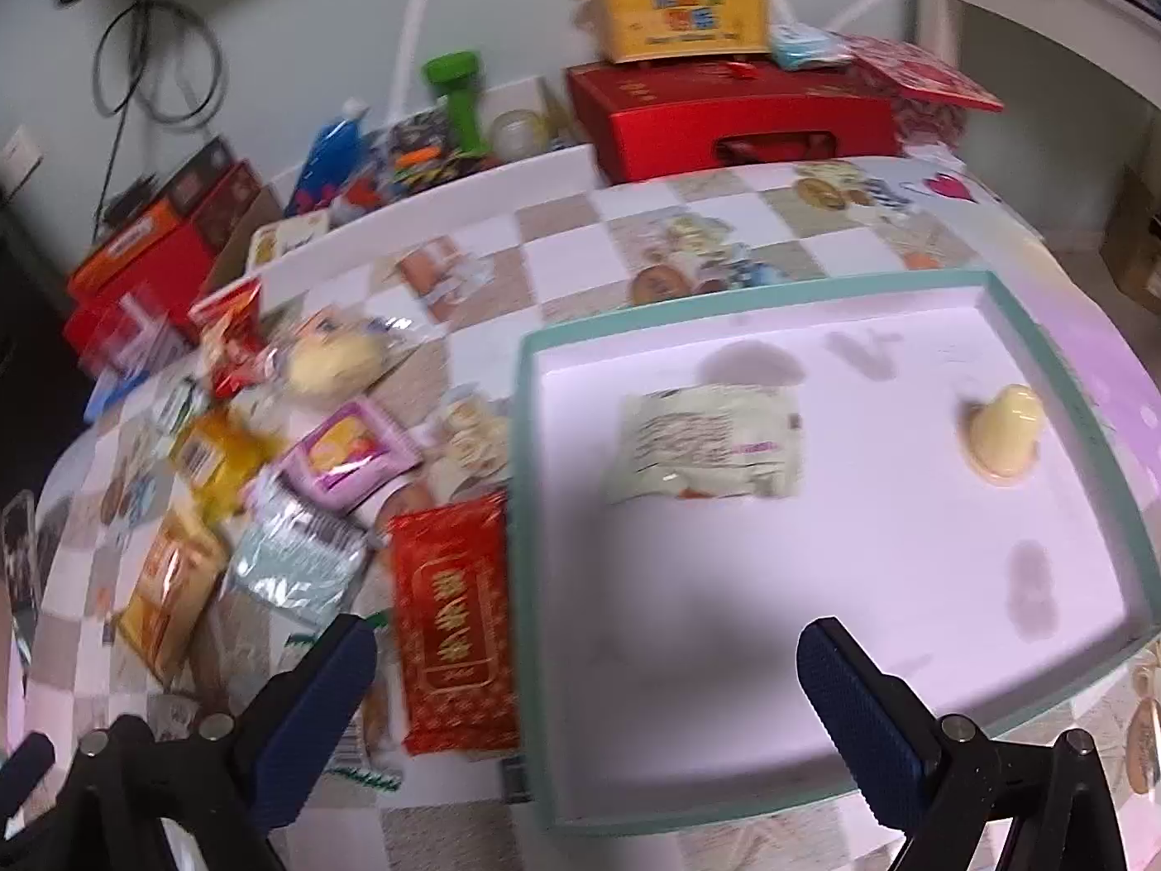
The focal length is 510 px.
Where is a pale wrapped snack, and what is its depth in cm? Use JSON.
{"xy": [710, 446], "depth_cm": 21.3}
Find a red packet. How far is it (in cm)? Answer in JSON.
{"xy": [454, 624], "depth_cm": 20.4}
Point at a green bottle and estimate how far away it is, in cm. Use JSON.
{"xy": [458, 94], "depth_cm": 49.5}
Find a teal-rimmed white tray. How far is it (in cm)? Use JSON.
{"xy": [528, 549], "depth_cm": 20.8}
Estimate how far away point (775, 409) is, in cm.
21.7
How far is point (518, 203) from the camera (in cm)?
38.5
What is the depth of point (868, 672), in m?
0.078
